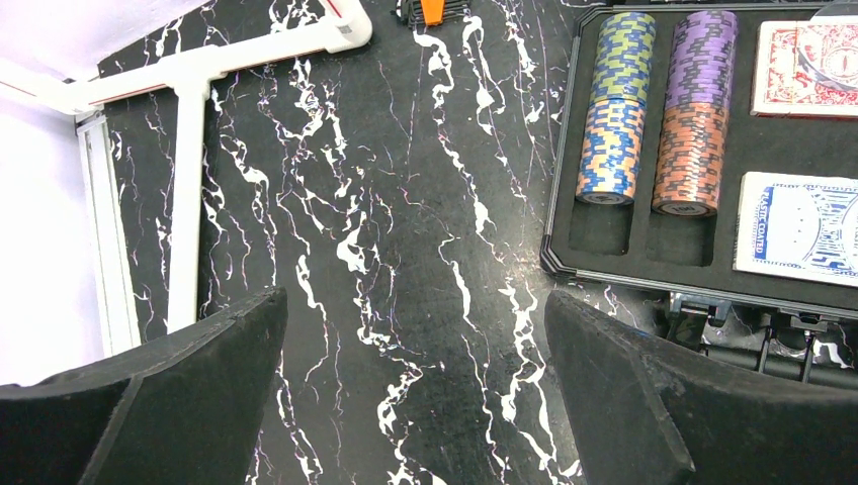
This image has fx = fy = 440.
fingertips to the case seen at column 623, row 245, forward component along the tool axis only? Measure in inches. 4.6 in or so.
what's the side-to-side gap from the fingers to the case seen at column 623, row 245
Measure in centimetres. Something like 14.6 cm to the right.
